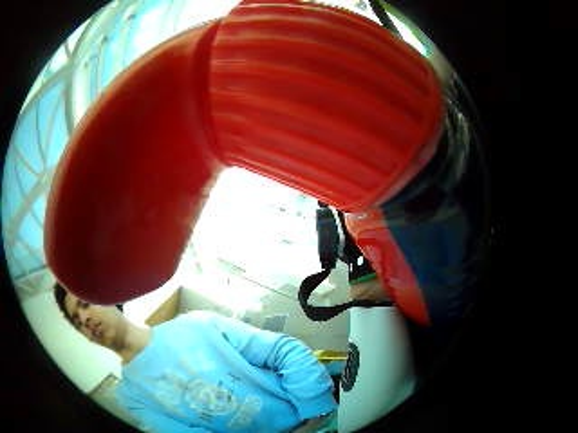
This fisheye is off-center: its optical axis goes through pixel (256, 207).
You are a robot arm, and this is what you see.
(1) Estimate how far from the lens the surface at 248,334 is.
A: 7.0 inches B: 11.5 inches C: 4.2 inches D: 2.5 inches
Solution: B
